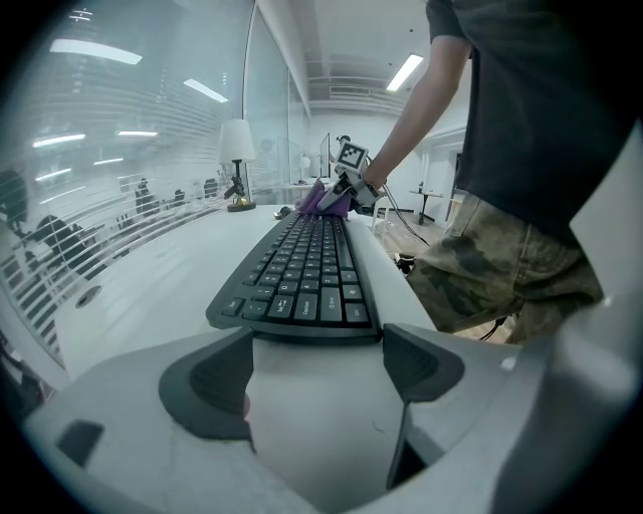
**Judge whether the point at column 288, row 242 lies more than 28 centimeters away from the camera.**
nope

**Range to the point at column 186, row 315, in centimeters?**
approx. 12 centimeters

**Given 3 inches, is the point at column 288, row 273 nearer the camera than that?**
nope

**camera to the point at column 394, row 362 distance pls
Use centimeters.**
approx. 7 centimeters

